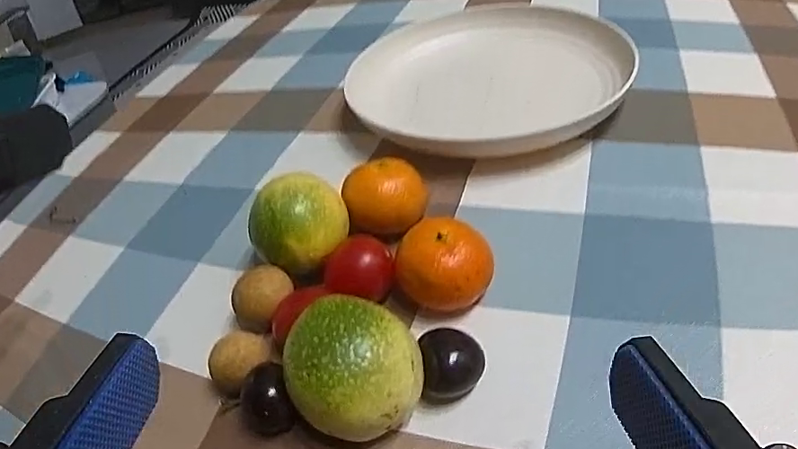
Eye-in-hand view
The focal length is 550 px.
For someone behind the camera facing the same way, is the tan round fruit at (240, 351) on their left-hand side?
Yes
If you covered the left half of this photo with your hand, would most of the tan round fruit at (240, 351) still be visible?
No
